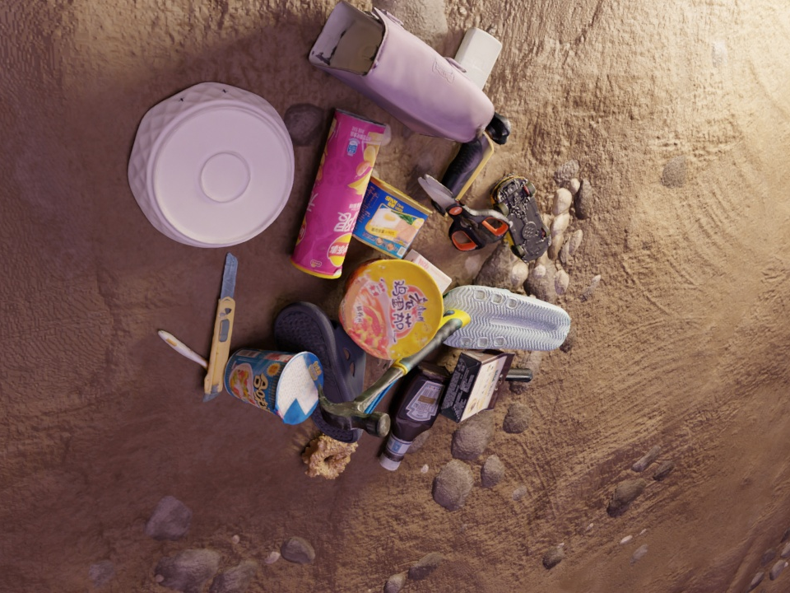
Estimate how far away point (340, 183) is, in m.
0.952
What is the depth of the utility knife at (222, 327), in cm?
101.3
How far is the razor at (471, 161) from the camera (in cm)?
109.3
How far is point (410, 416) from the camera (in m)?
1.238
